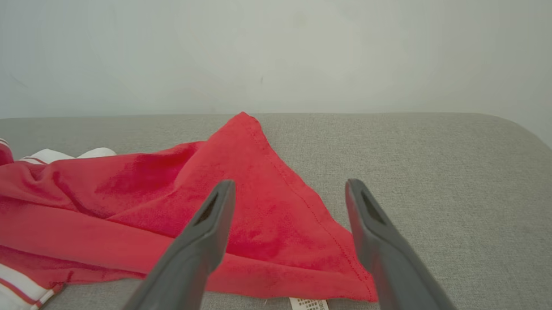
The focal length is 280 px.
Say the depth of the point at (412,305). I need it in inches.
2.3
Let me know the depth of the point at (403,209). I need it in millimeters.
252
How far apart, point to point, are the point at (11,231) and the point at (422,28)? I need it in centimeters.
58.8
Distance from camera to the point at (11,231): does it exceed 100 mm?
yes
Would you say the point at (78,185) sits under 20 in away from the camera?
yes
